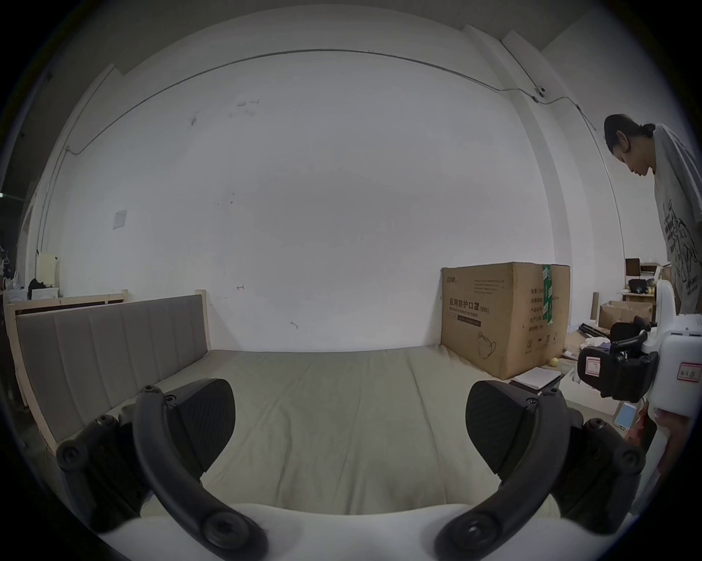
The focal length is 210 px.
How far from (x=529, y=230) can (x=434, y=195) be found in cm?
100.7

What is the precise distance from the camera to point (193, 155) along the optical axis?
108.8 centimetres

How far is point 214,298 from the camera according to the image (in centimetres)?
112.5

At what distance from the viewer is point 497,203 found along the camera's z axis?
1.298 meters

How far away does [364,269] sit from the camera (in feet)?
3.983

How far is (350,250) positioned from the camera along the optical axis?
120.6 centimetres

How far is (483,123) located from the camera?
4.312ft

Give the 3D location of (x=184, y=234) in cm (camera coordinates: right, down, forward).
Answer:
(-113.7, -32.0, 109.6)

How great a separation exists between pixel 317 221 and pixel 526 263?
1.105 meters

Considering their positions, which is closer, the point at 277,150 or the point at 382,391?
the point at 382,391

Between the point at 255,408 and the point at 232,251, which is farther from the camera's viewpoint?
the point at 232,251

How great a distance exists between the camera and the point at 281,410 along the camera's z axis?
56.6 centimetres

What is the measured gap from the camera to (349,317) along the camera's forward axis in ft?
3.962

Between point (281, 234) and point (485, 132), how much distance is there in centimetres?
197.4

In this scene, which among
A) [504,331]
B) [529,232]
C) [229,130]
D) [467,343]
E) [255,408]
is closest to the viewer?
[255,408]

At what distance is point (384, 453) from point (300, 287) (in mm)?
959

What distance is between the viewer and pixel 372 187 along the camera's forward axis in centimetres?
121.5

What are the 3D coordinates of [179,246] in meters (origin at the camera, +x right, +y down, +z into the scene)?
(-1.176, -0.238, 1.091)

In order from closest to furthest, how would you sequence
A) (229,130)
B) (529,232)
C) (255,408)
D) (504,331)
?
(255,408) → (504,331) → (229,130) → (529,232)

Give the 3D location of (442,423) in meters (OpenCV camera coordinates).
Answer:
(0.265, 0.412, 0.474)

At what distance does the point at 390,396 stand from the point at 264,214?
1.170 meters

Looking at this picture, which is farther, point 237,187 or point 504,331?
point 237,187

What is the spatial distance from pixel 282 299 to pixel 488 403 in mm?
1200
